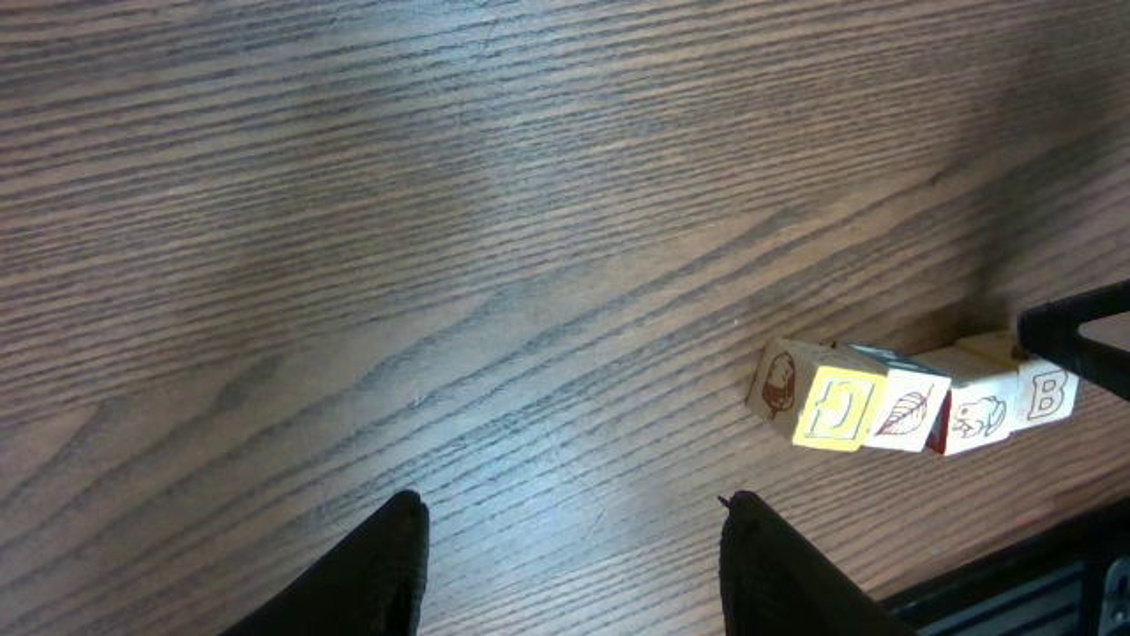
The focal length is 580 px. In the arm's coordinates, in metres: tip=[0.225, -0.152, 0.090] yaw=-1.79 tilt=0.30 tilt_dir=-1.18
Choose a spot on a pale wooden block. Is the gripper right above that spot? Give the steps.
Pale wooden block: at (814, 391)
Where the gripper would land: (490, 335)
Offset right in the image ≈ 0.104 m
Offset up in the image ≈ -0.018 m
Image right, in the arm's axes = (cos(yaw), sin(yaw)) = (cos(-1.79), sin(-1.79)) = (-0.217, -0.976)
Image up, in the arm's axes = (-sin(yaw), cos(yaw)) = (0.976, -0.217)
Move = offset right × image right + offset up × image up = 0.104 × (-0.217, -0.976) + (-0.018) × (0.976, -0.217) = (-0.040, -0.098) m
New position = tip + move = (0.225, -0.152) + (-0.040, -0.098) = (0.185, -0.250) m
Distance to move = √((-0.040)² + (-0.098)²) = 0.106 m
Lined up (within 0.02 m)? 0.106 ≥ 0.02, so no
